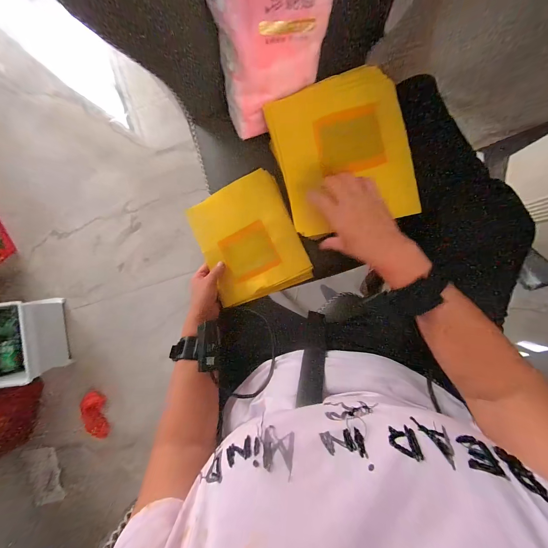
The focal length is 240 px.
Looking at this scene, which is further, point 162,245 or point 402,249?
point 162,245

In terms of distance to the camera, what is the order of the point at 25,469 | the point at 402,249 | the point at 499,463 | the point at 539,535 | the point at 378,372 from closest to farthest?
the point at 539,535
the point at 499,463
the point at 402,249
the point at 378,372
the point at 25,469

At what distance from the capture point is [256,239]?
483 mm

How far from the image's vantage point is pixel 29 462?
1015mm

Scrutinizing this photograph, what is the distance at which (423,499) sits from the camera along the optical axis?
0.506ft

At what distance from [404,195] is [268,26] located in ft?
1.014

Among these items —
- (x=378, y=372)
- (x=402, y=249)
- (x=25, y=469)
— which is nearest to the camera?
(x=402, y=249)

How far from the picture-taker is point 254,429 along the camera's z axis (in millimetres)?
214

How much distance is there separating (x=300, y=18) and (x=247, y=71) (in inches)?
3.75

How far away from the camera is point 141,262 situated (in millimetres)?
1118

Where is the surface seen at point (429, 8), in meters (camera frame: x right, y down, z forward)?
(0.250, -0.428, 0.379)

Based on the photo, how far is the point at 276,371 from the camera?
0.356 meters

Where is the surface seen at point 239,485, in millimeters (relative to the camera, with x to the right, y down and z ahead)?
(-26, 163, 180)

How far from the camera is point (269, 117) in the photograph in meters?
0.406

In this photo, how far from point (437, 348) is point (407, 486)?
172 mm

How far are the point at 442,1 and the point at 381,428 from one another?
60.7 cm

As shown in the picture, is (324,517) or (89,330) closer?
(324,517)

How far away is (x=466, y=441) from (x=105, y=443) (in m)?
1.473

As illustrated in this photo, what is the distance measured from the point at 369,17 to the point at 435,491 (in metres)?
0.647

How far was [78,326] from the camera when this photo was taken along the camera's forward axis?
107.6 cm

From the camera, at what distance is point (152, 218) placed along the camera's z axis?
1.110 meters

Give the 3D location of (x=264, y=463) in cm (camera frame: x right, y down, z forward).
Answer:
(-0.7, 15.1, 18.7)

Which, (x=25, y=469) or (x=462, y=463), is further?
(x=25, y=469)
